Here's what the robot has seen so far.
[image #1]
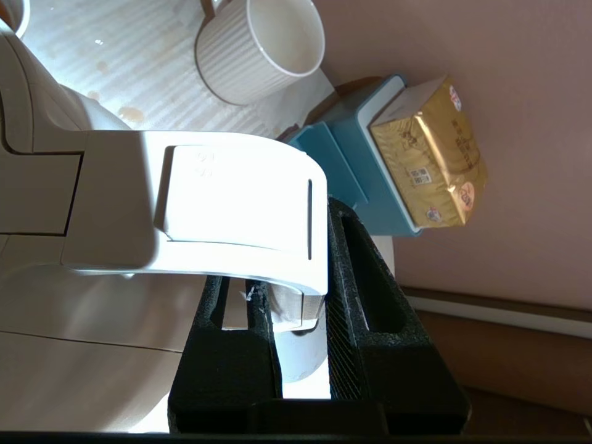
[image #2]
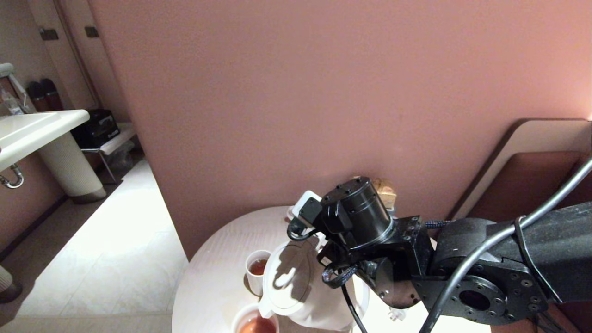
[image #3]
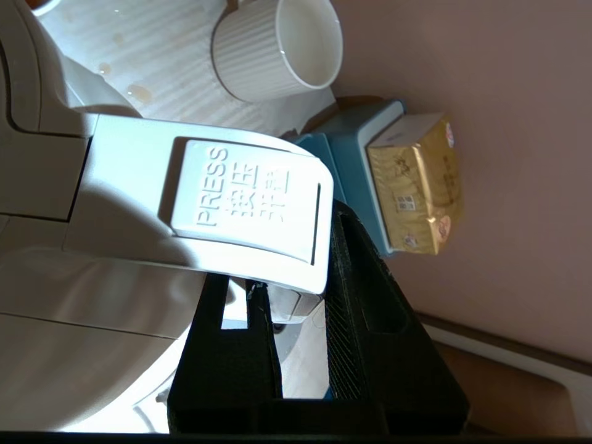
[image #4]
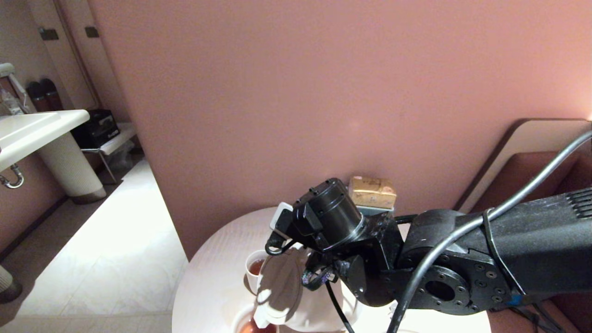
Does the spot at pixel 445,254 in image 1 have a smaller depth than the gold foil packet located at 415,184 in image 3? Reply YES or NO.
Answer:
NO
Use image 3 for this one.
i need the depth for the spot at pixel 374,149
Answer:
17.4 in
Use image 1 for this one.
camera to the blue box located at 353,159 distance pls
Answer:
18.1 in
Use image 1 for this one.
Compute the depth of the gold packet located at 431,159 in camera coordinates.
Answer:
16.5 in
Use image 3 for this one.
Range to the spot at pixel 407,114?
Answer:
21.0 in
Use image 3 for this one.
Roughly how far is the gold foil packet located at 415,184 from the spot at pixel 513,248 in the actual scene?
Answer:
10.8 in
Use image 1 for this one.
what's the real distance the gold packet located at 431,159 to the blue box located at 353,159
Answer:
3.3 in
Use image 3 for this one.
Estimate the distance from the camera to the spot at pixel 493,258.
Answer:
25.6 in
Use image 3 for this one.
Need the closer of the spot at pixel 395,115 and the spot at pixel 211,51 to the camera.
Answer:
the spot at pixel 211,51
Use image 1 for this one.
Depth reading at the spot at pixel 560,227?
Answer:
23.4 in
